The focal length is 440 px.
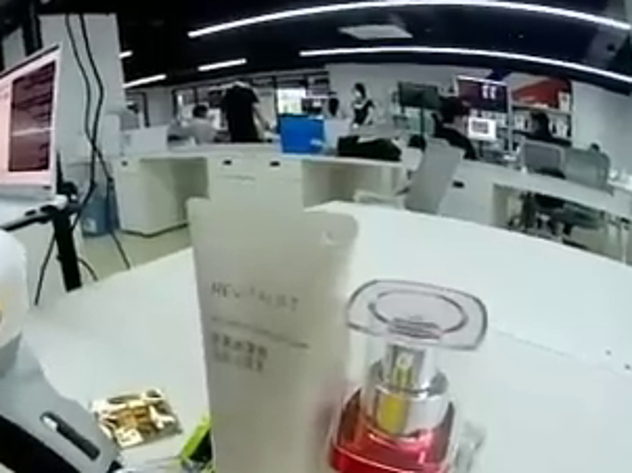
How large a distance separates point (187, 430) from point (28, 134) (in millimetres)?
548

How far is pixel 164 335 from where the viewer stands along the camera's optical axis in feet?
1.446

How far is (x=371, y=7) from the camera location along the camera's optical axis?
463.7 cm

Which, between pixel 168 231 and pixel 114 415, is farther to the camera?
pixel 168 231

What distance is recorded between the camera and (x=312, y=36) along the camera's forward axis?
5.340 metres

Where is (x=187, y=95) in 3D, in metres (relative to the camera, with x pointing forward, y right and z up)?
(5.166, -1.456, 1.798)

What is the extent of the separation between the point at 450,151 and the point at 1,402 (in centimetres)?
218.5

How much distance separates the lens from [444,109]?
486.7cm

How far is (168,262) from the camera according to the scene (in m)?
0.686

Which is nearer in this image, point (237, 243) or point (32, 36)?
point (237, 243)

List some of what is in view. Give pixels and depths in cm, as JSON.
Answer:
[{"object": "white tube", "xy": [262, 371], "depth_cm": 13.3}, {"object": "taller red-collared pump bottle", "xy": [394, 428], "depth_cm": 11.4}]

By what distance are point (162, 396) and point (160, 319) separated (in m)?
0.165

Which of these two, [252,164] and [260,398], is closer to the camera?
[260,398]

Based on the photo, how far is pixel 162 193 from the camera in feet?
11.819

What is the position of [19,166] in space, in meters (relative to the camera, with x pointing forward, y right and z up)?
(0.595, -0.458, 0.138)

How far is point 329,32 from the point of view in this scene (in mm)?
5334

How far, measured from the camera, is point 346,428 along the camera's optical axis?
12.2 cm

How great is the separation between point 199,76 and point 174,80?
0.311m
